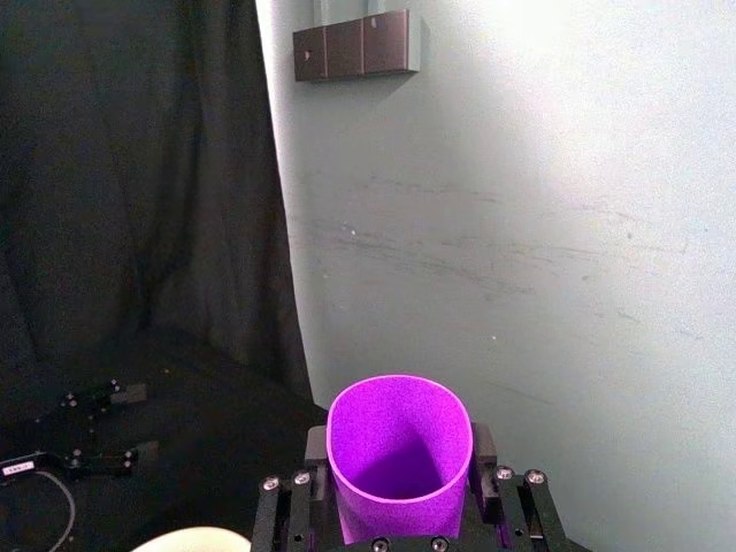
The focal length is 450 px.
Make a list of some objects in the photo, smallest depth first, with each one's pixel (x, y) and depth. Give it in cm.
brown wall switch: [392, 39]; 72.4 cm
brown wall switch: [344, 41]; 78.4 cm
brown wall switch: [309, 44]; 83.6 cm
black curtain: [140, 191]; 84.8 cm

